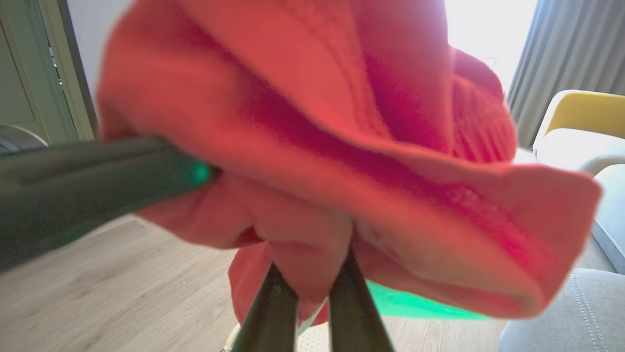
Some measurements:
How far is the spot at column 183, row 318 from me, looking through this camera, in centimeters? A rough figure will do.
61 centimeters.
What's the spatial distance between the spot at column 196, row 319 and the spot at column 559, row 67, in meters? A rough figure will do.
3.73 meters.
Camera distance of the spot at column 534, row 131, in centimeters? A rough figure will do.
260 centimeters.
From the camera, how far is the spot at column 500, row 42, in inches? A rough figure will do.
104 inches.
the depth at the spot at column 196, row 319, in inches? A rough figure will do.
24 inches.
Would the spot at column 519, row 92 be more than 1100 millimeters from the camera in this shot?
Yes.
